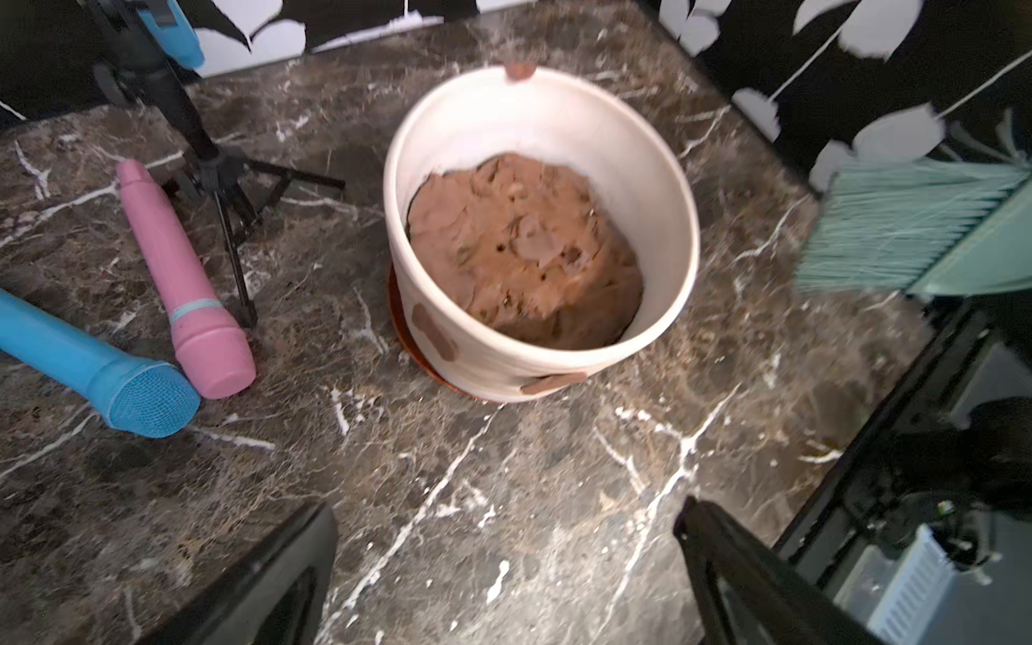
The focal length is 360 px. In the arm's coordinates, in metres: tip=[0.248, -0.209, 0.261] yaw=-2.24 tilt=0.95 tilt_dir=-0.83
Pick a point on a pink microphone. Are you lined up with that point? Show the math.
Pink microphone: pixel (209, 341)
Going straight down, the gripper lands at: (444, 508)
Gap right in the picture ~ -0.186 m
Gap up in the picture ~ 0.106 m
Picture right, in the arm's axes = (cos(yaw), sin(yaw)) = (cos(-2.24), sin(-2.24)) = (-0.620, -0.784)
Picture up, in the arm's axes = (-sin(yaw), cos(yaw)) = (0.784, -0.620)
Move = gap right * picture right + gap up * picture up = -0.186 * (-0.620, -0.784) + 0.106 * (0.784, -0.620) = (0.198, 0.080) m
Goal = tip + move = (0.248, -0.209) + (0.198, 0.080) = (0.446, -0.129) m
Length of the move = sqrt(0.198**2 + 0.080**2) = 0.214 m
Lined up (within 0.02 m)? 0.214 >= 0.02, so no
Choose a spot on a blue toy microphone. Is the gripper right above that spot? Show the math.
Blue toy microphone: pixel (141, 395)
Going straight down, the gripper lands at: (444, 508)
Gap right in the picture ~ -0.217 m
Gap up in the picture ~ 0.067 m
Picture right, in the arm's axes = (cos(yaw), sin(yaw)) = (cos(-2.24), sin(-2.24)) = (-0.620, -0.784)
Picture up, in the arm's axes = (-sin(yaw), cos(yaw)) = (0.784, -0.620)
Move = gap right * picture right + gap up * picture up = -0.217 * (-0.620, -0.784) + 0.067 * (0.784, -0.620) = (0.187, 0.129) m
Goal = tip + move = (0.248, -0.209) + (0.187, 0.129) = (0.435, -0.080) m
Length of the move = sqrt(0.187**2 + 0.129**2) = 0.227 m
Lined up (within 0.02 m)? 0.227 >= 0.02, so no
